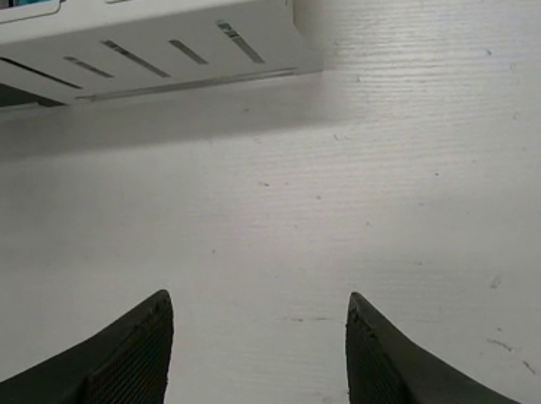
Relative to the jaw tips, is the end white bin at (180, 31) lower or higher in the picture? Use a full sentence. The end white bin at (180, 31) is higher in the picture.
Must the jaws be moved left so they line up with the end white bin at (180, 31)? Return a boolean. true
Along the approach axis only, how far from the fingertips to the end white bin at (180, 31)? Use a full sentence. The approach depth from the fingertips to the end white bin at (180, 31) is about 18 cm.
